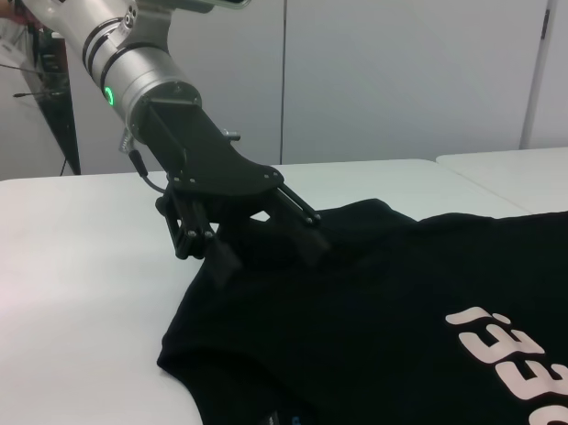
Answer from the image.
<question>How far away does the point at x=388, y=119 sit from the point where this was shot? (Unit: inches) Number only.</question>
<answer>34.3</answer>
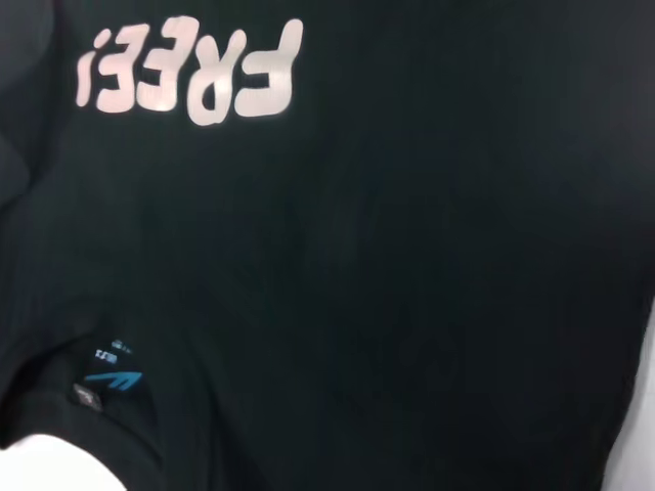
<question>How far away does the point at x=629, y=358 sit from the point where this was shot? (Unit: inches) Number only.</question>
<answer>7.6</answer>
